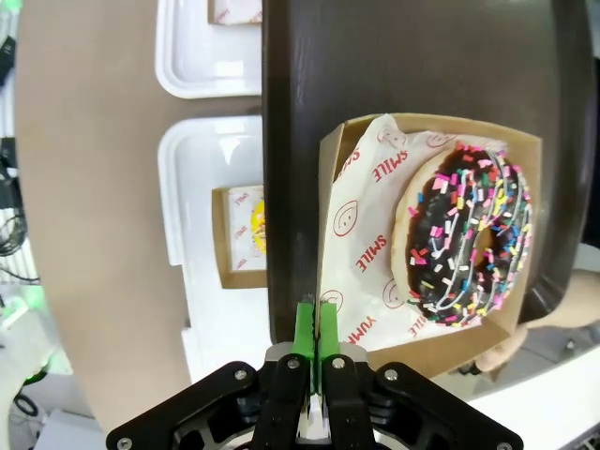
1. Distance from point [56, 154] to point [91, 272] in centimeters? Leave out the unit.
17.7
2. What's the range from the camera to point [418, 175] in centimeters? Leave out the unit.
14.5
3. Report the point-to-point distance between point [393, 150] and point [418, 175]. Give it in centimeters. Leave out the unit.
1.6
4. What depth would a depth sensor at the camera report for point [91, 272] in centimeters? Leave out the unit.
43.2
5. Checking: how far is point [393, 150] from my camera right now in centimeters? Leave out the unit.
14.6
